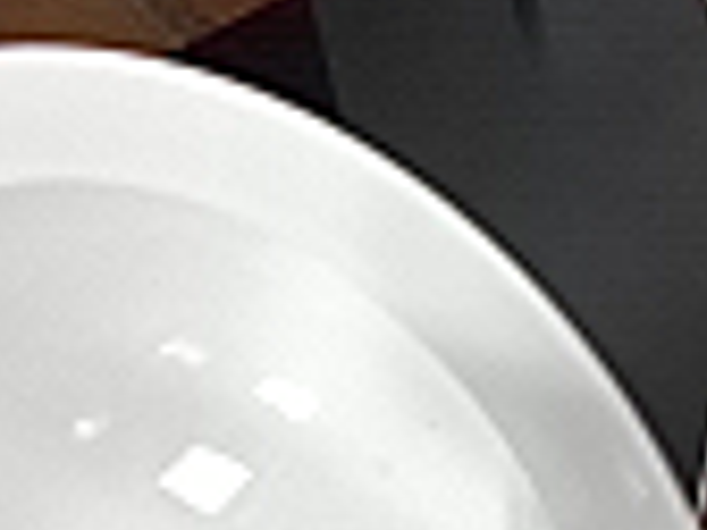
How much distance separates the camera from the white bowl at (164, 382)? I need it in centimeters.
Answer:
The white bowl at (164, 382) sits about 17.1 centimeters away.
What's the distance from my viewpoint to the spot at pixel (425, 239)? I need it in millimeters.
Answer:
It's roughly 121 millimeters from the lens.
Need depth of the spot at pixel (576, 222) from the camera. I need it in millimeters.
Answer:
It's 403 millimeters away.
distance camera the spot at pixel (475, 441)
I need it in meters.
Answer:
0.136 meters or so.
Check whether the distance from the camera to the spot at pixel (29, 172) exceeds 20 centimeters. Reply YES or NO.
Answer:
NO.
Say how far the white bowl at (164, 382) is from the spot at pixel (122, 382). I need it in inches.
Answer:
It's about 0.4 inches.
